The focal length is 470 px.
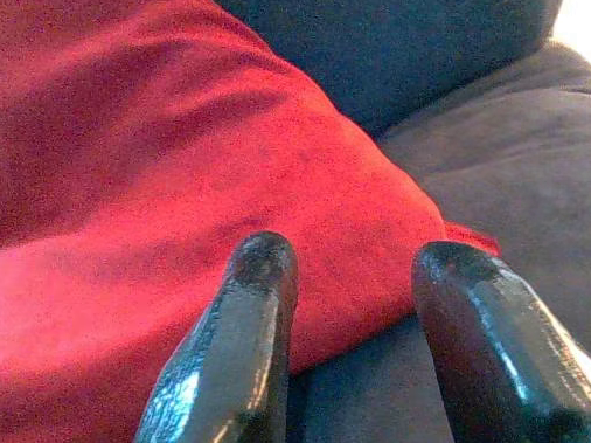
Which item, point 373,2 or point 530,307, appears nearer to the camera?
point 530,307

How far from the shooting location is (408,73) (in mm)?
445

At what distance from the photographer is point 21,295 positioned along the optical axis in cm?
33.9

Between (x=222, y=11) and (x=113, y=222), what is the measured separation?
8.43 inches

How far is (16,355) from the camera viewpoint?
287 mm

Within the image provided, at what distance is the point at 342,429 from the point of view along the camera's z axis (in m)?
0.241

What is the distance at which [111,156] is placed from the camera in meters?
0.391

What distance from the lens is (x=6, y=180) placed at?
43.2cm

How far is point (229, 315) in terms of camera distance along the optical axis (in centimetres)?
6.6

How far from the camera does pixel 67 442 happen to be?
0.276 m

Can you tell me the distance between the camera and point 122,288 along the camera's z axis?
0.309 metres

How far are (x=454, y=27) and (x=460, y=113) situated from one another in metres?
0.095

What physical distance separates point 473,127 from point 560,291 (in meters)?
0.179

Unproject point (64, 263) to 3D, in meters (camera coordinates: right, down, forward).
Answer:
(-0.172, 0.031, 0.347)

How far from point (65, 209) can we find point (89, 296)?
0.394 feet

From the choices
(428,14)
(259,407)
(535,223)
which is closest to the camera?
(259,407)

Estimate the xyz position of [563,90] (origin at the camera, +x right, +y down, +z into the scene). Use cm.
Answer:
(21.9, -10.7, 38.3)

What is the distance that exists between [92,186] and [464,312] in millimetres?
376

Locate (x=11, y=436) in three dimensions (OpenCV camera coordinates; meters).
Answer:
(-0.168, 0.127, 0.272)

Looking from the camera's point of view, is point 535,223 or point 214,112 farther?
point 214,112

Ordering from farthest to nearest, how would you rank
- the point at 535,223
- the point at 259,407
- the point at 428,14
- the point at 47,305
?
1. the point at 428,14
2. the point at 47,305
3. the point at 535,223
4. the point at 259,407

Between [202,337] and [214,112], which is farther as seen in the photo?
[214,112]
